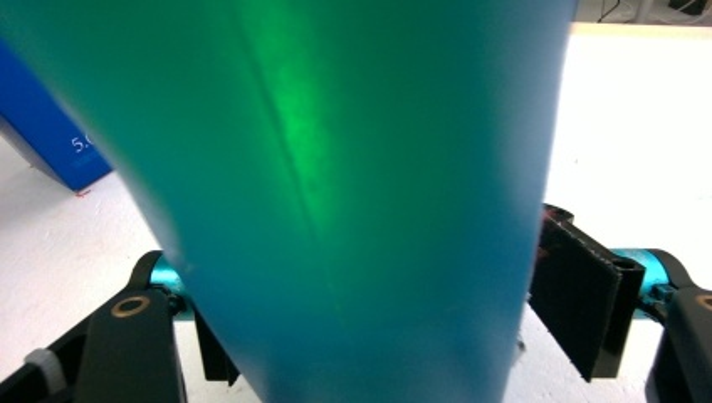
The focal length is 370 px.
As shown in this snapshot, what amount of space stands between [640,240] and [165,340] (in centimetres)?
19.6

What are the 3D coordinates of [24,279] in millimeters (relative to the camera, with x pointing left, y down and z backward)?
(196, 47, -214)

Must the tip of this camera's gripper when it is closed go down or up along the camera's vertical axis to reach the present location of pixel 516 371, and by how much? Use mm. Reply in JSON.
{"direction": "down", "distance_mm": 57}

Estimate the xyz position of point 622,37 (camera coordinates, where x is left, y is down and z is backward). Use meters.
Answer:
(-0.234, -0.143, -0.318)

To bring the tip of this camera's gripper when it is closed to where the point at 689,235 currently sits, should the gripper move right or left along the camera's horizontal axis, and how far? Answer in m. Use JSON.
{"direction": "right", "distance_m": 0.143}

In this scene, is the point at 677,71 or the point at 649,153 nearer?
the point at 649,153

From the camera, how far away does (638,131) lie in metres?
0.223

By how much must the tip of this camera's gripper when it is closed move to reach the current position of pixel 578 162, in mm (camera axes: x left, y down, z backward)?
(-121, -29, -100)

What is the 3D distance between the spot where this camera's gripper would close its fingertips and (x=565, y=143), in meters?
0.172

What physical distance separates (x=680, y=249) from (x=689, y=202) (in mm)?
34

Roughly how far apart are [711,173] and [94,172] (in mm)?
398

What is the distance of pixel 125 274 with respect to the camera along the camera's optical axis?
204 millimetres

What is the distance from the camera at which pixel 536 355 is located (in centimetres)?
13.8

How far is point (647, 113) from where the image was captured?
0.235m

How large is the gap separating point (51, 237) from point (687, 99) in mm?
430

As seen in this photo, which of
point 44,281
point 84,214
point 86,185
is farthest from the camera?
point 86,185

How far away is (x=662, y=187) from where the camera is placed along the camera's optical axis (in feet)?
0.616

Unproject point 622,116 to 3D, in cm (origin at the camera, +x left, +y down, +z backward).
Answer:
(-17.4, -5.5, -23.7)

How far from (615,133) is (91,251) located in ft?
1.093

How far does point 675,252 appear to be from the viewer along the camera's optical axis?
0.160m

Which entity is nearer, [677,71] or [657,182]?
[657,182]

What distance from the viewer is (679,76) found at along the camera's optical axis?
10.24 inches

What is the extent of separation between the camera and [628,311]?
0.071 metres

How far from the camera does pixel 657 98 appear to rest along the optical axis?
0.805ft

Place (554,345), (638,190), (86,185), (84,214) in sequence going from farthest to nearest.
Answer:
1. (86,185)
2. (84,214)
3. (638,190)
4. (554,345)

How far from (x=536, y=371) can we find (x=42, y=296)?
0.251 meters

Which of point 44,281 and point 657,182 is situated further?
point 44,281
